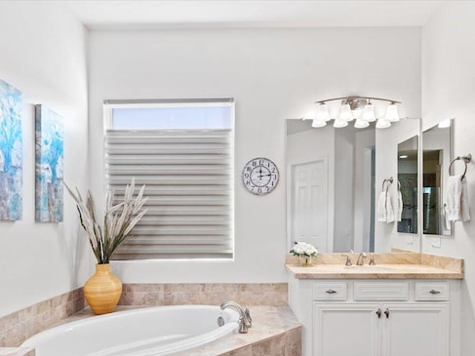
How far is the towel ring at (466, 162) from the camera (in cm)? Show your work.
Endpoints: (461, 156), (461, 178)
Actual span: about 15.9 cm
Span in the image = 178 - 156 = 22 px
Focal length: about 360 px
Distance from the camera = focal length * actual span / span in the image = 360 * 15.9 / 22 = 260.2 cm
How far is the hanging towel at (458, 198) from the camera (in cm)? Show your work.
Endpoints: (453, 175), (457, 222)
Actual span: about 32.0 cm
Span in the image = sqrt((457 - 453)^2 + (222 - 175)^2) = 47 px
Distance from the camera = focal length * actual span / span in the image = 360 * 32.0 / 47 = 245.1 cm
